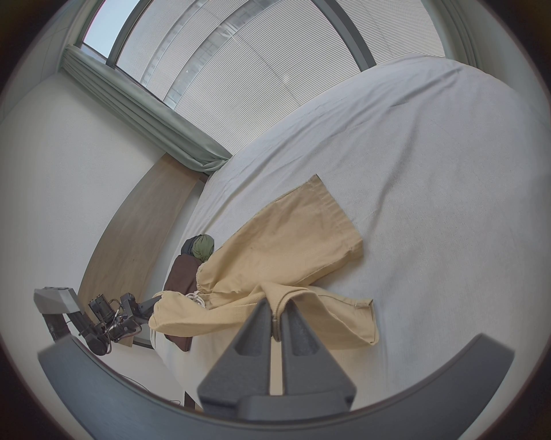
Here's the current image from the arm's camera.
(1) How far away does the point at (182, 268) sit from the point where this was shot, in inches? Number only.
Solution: 20.8
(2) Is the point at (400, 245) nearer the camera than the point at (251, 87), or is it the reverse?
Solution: point at (400, 245)
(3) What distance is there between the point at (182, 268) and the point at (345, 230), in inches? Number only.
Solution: 23.6
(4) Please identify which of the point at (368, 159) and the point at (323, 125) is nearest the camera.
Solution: point at (368, 159)
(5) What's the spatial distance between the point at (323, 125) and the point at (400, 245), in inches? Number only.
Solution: 19.4
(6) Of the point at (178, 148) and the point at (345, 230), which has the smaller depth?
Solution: point at (345, 230)
